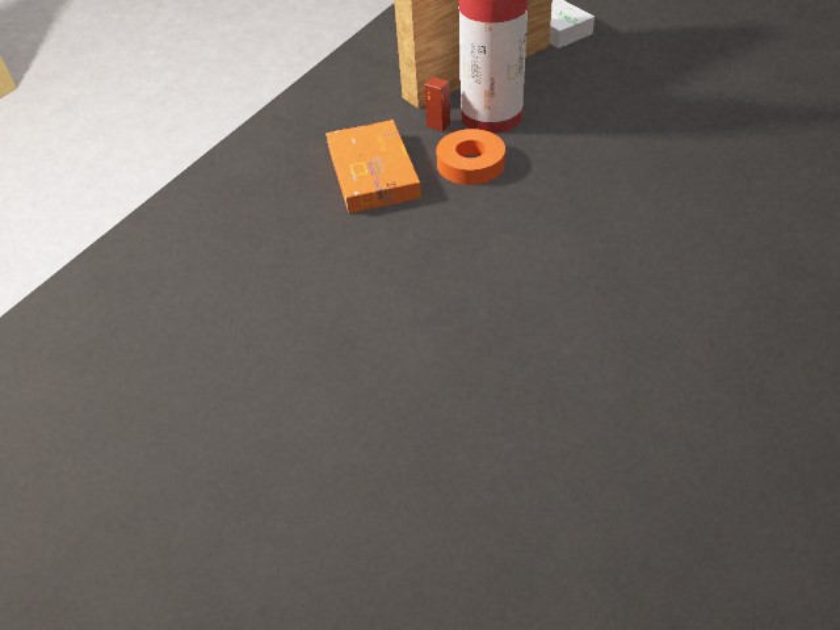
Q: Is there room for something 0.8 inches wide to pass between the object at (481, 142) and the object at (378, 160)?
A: Yes
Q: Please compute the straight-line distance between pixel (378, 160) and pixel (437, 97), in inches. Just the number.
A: 4.1
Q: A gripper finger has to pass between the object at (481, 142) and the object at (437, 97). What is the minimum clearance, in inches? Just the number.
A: 1.2
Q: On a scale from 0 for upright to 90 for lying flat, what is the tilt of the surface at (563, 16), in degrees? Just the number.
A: 90
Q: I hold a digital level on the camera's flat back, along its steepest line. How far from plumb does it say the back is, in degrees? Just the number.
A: 48
